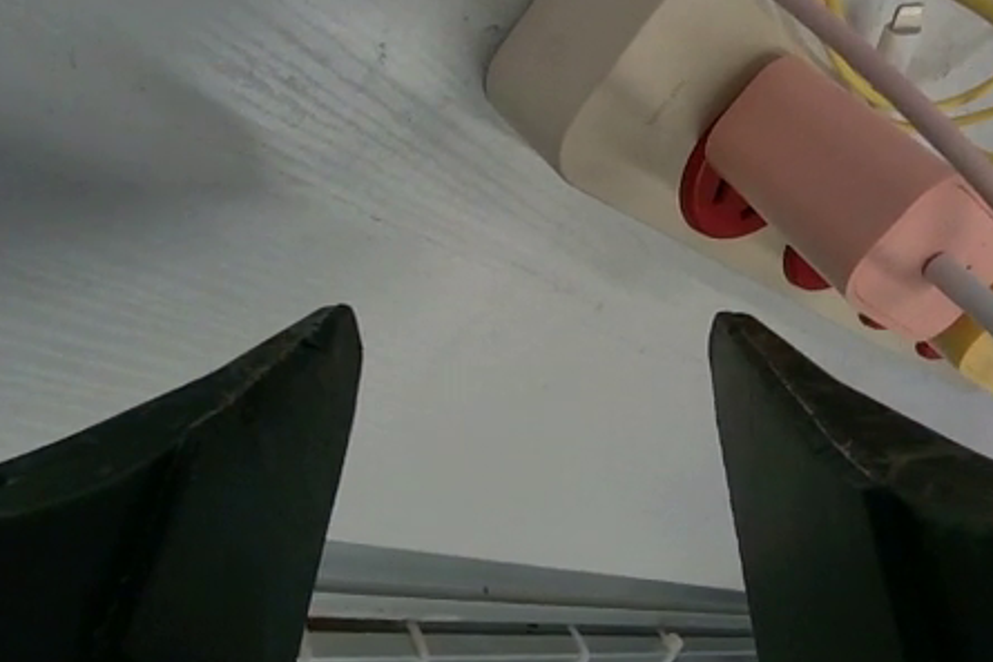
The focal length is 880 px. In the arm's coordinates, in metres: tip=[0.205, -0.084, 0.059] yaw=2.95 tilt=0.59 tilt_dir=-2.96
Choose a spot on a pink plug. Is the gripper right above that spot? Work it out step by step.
Pink plug: pixel (849, 212)
Where the gripper would land: (420, 192)
Gap right in the picture ≈ 0.047 m
Gap up in the picture ≈ 0.021 m, after correcting for the viewing angle (in raw pixels, the point is below the landing spot)
Picture right, in the arm's axes = (cos(yaw), sin(yaw)) = (cos(2.95), sin(2.95)) = (-0.982, 0.190)
Picture up, in the arm's axes = (-sin(yaw), cos(yaw)) = (-0.190, -0.982)
Move = gap right · picture right + gap up · picture up = 0.047 · (-0.982, 0.190) + 0.021 · (-0.190, -0.982) = (-0.050, -0.012) m
Target = tip + move = (0.205, -0.084) + (-0.050, -0.012) = (0.155, -0.096) m
Distance to move = √((-0.050)² + (-0.012)²) = 0.051 m
Lined up (within 0.02 m)? 0.051 ≥ 0.02, so no
